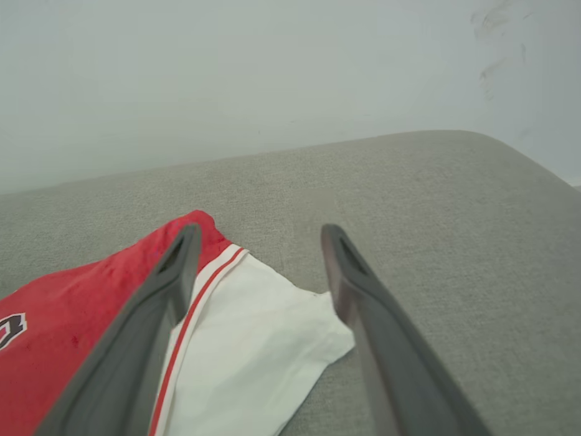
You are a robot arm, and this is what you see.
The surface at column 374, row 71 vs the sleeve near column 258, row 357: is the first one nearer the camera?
no
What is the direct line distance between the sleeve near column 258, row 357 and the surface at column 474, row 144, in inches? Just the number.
15.4
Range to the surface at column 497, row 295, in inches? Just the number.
9.1
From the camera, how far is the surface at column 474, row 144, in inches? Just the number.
16.5
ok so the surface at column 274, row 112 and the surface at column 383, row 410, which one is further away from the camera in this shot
surface at column 274, row 112
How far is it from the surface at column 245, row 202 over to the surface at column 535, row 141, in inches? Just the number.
26.6
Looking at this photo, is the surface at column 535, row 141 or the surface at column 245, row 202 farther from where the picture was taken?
surface at column 535, row 141
